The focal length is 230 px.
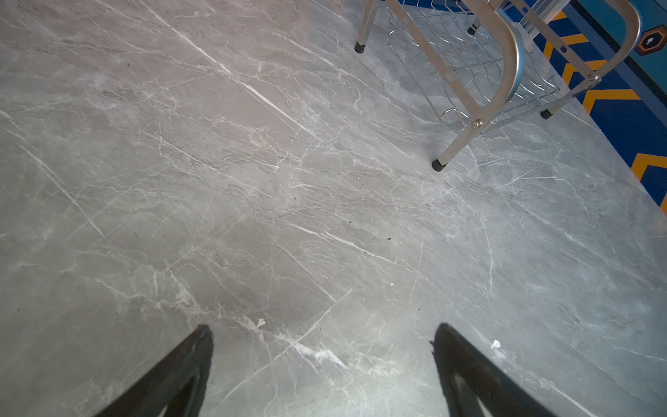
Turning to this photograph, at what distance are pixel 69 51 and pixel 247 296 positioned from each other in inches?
13.03

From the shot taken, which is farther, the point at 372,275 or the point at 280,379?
the point at 372,275

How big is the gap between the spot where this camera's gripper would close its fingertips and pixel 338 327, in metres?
0.140

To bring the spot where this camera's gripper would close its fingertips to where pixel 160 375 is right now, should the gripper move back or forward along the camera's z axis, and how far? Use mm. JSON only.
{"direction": "back", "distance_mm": 29}

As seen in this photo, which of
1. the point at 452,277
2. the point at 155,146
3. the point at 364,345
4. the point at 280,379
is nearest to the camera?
the point at 280,379

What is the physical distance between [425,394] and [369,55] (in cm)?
44.1

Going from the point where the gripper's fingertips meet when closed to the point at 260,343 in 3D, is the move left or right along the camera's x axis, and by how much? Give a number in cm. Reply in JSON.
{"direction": "left", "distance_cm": 5.7}

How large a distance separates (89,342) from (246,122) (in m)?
0.236

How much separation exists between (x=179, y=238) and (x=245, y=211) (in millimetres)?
63

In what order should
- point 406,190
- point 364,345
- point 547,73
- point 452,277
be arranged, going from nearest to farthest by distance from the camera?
point 364,345, point 452,277, point 406,190, point 547,73

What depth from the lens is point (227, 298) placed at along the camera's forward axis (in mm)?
209

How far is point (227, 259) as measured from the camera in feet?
0.727

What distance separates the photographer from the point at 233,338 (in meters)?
0.199

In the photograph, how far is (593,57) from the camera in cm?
53.5

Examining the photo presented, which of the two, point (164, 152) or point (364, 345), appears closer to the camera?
point (364, 345)

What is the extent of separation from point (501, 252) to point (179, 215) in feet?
1.246

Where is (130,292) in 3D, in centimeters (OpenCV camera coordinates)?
(-16.3, 6.8, 19.5)

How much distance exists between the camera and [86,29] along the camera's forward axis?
28.2 centimetres

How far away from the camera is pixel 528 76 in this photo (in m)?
0.493

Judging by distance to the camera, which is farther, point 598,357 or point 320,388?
point 598,357

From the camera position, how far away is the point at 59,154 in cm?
22.0

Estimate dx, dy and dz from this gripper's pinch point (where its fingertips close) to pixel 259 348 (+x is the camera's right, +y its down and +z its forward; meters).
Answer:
(-0.057, 0.065, 0.105)

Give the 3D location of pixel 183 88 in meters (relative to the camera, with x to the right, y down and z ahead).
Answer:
(-0.172, -0.132, 0.282)

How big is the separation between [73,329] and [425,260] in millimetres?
322

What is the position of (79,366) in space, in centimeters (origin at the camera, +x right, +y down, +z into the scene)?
(-18.1, 11.1, 17.1)

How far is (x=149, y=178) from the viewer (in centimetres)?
23.2

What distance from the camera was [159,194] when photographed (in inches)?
9.01
